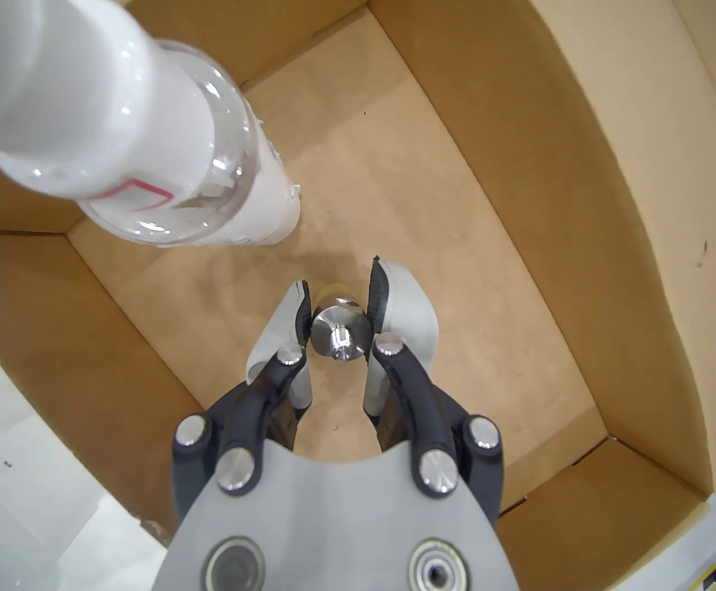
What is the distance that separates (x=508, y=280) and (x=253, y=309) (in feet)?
0.479

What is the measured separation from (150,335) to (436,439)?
15.6 cm

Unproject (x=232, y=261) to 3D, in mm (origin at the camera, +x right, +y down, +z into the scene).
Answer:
(-61, -13, 144)

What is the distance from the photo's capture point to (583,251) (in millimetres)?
111

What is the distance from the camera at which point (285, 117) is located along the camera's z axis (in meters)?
0.134

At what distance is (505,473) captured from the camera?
0.559ft

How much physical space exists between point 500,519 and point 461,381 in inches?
4.34

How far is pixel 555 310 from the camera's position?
0.150 meters

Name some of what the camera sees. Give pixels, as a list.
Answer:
- clear band [166,146]

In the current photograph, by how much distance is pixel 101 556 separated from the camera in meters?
0.170

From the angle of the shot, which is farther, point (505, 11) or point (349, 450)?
point (349, 450)

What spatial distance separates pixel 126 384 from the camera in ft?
0.407

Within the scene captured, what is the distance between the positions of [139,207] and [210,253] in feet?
0.329

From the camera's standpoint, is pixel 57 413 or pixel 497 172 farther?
pixel 497 172

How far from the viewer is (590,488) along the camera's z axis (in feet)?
0.499

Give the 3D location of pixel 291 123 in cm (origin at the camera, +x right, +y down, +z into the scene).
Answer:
(-2.8, -8.3, 13.5)

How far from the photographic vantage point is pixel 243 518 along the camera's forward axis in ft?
0.163

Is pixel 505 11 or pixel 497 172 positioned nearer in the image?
pixel 505 11
